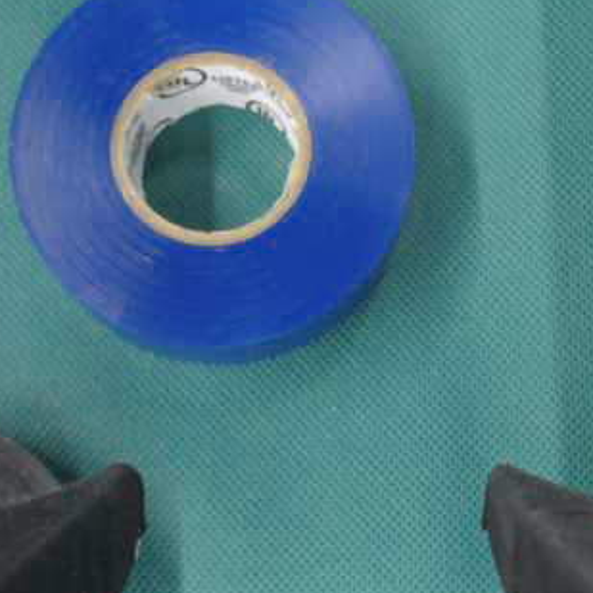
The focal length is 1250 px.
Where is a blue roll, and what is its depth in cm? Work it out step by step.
Pixel: (156, 48)
Opposite edges: (12, 169), (413, 169)
Apparent span = 413 - 12 = 401 px
Real span ≈ 7.4 cm
Distance from the camera = focal length · real span / apparent span = 1250 · 7.4 / 401 = 23.1 cm
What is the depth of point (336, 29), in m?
0.231
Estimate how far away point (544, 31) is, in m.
0.250
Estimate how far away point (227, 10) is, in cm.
23.2
